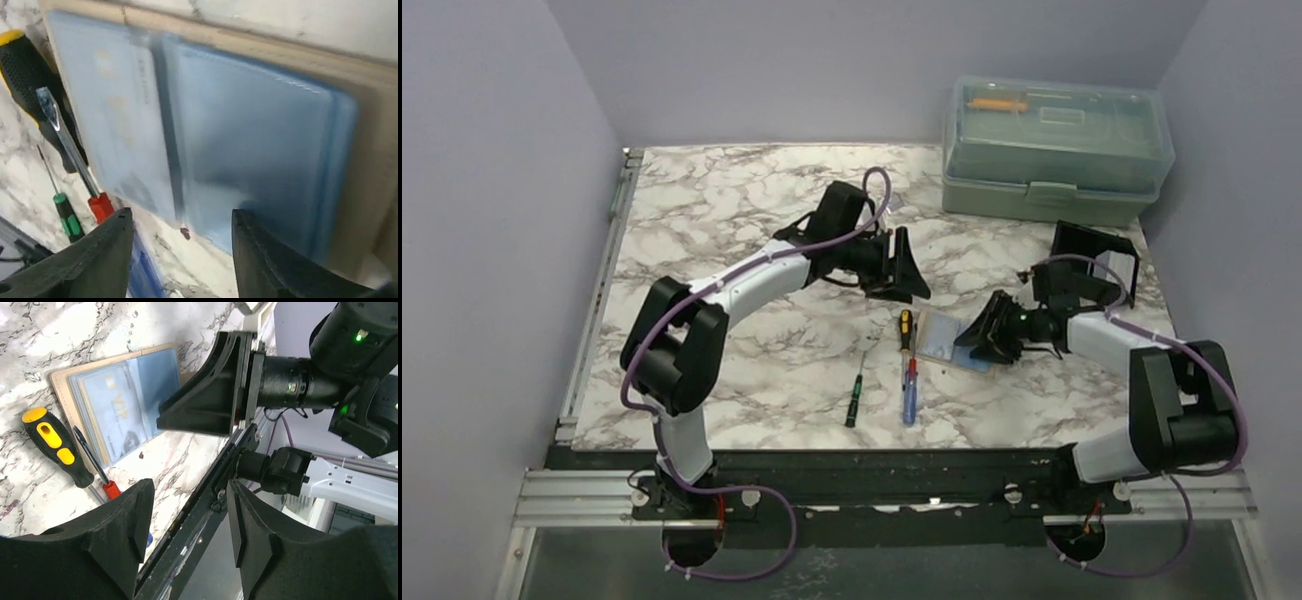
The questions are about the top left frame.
Q1. Depth of the spot at pixel [352, 179] from the viewer?
A1. It's 0.106 m away.

Q2. Of the spot at pixel [92, 33] and the spot at pixel [311, 221], which sits deeper in the scene?
A2. The spot at pixel [92, 33] sits farther back.

Q3. Is it more than 0.2 m from the camera to the bluish credit cards at [250, 147]?
A3. no

Q4. i need the depth for the spot at pixel [254, 244]
A4. I'd say 0.102 m.

Q5. Would you say the spot at pixel [53, 161] or the spot at pixel [186, 253] is farther from the camera?
A5. The spot at pixel [53, 161], I'd say.

Q6. If you stretched a string from the bluish credit cards at [250, 147] straight to the spot at pixel [254, 244], how long would it be?
A6. Best guess: 0.033 m.

